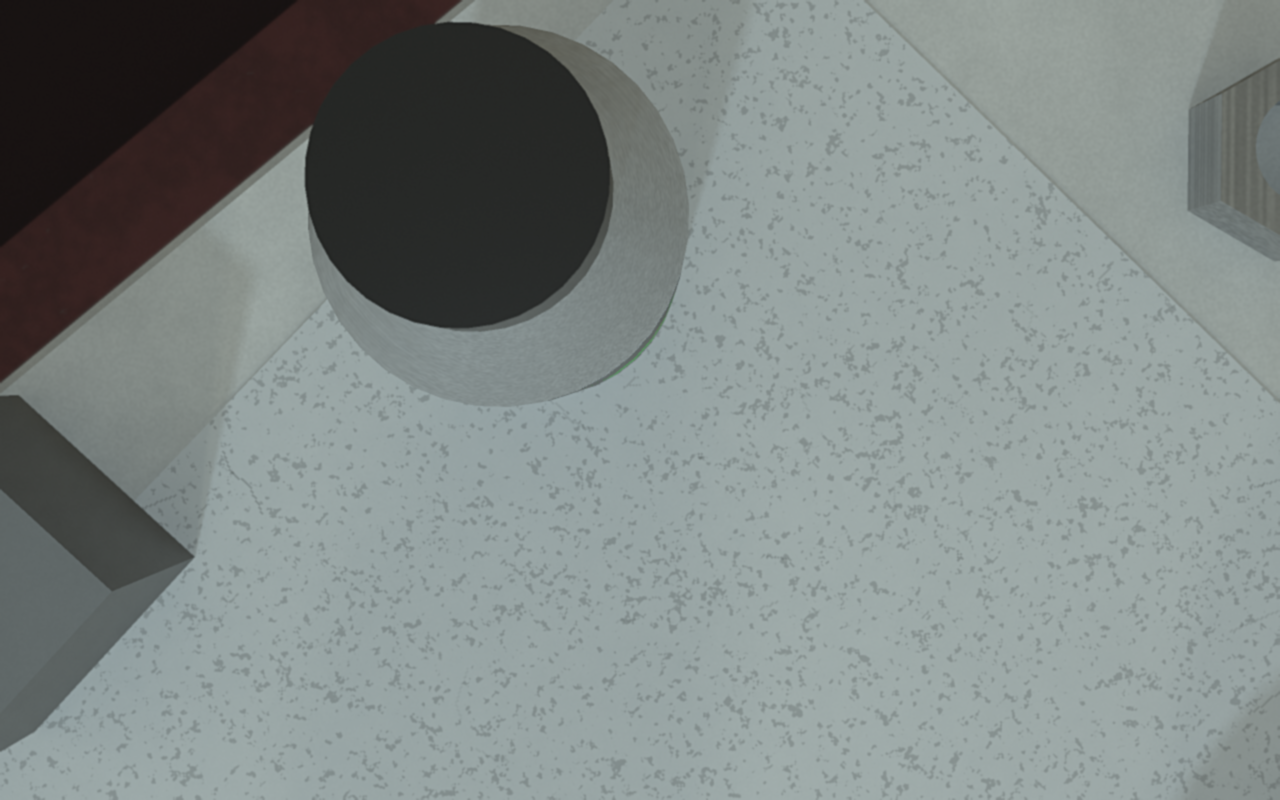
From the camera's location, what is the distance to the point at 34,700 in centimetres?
26.0

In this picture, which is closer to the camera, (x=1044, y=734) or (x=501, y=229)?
(x=501, y=229)

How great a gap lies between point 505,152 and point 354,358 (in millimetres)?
141

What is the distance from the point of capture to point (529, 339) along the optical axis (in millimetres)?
174

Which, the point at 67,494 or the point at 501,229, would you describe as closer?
the point at 501,229

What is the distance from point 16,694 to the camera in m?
0.242

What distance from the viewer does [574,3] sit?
0.284m

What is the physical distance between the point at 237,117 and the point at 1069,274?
0.913 metres

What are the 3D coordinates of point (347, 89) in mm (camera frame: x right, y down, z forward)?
(-29, -30, 151)

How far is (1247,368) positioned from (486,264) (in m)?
0.184

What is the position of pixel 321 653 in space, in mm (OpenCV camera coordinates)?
(-59, 47, 286)

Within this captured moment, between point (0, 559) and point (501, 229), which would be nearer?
point (501, 229)

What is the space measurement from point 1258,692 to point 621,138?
0.180 metres

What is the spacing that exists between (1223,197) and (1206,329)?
0.028m

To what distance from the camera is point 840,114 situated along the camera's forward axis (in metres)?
0.283

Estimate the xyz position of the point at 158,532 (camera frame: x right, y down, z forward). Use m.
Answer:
(-0.088, 0.024, 0.282)

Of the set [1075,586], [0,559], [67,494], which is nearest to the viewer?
[0,559]

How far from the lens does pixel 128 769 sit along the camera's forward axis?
0.287m

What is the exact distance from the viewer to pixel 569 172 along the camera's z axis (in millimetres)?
151

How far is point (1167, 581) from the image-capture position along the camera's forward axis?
28.5cm

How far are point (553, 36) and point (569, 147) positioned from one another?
1.70 inches

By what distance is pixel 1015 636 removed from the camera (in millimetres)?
285

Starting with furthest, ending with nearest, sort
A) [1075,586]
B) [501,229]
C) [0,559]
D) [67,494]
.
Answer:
[1075,586]
[67,494]
[0,559]
[501,229]
